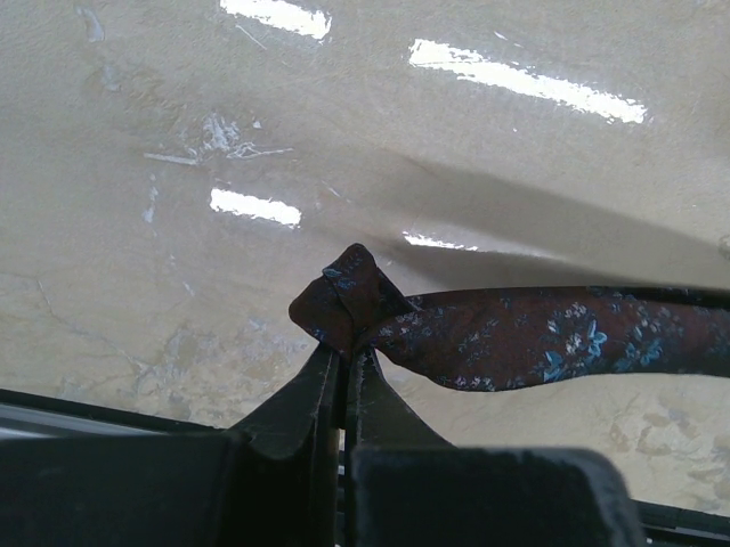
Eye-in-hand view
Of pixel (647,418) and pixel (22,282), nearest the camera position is pixel (22,282).
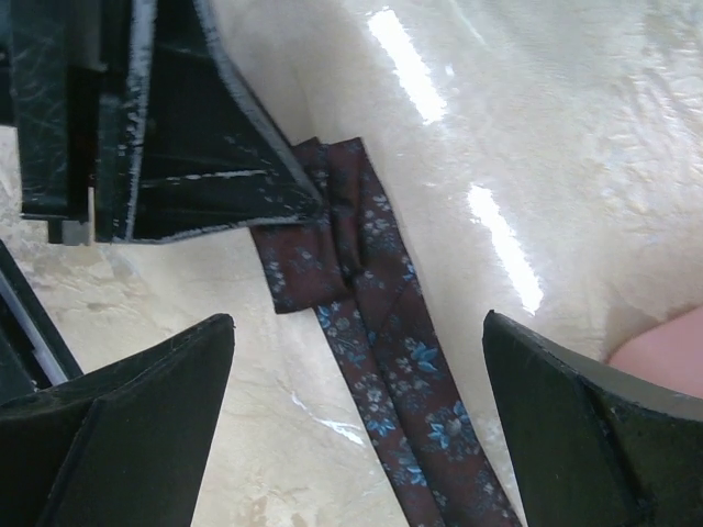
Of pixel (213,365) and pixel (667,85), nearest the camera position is pixel (213,365).
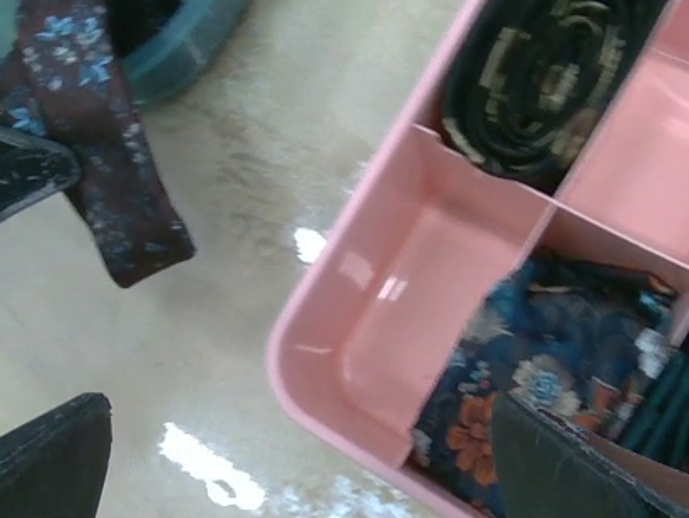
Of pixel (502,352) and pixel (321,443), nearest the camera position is pixel (502,352).
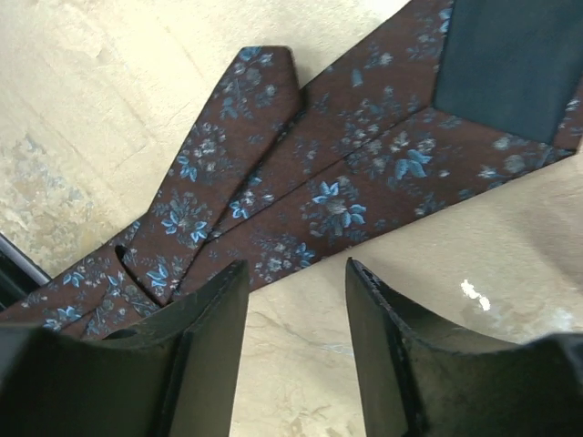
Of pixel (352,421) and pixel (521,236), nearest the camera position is pixel (521,236).
